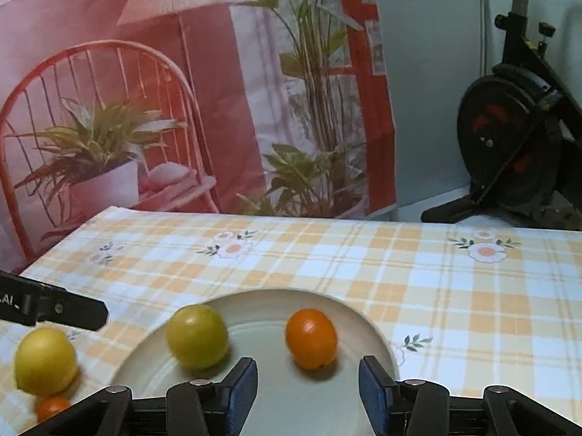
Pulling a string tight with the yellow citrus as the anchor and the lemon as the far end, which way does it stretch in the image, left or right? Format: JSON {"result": "left"}
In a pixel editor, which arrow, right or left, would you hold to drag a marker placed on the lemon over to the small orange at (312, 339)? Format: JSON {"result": "right"}
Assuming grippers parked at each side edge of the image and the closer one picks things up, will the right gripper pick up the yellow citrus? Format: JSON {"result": "no"}
